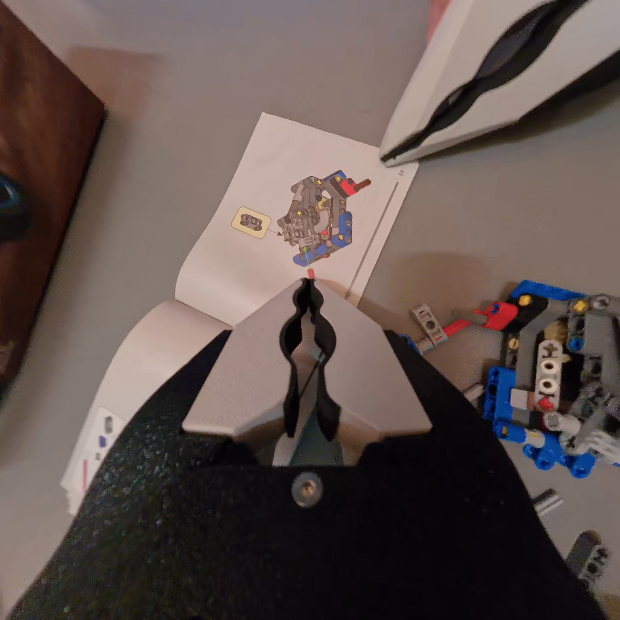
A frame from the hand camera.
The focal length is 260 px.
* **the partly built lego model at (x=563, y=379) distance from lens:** 120 mm.
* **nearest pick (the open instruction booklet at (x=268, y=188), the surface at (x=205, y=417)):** The surface at (x=205, y=417).
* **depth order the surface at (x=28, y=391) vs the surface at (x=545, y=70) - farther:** The surface at (x=28, y=391).
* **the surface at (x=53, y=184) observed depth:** 157 mm.
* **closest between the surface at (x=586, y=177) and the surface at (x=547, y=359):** The surface at (x=547, y=359).
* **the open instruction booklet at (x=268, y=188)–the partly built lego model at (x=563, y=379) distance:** 184 mm.
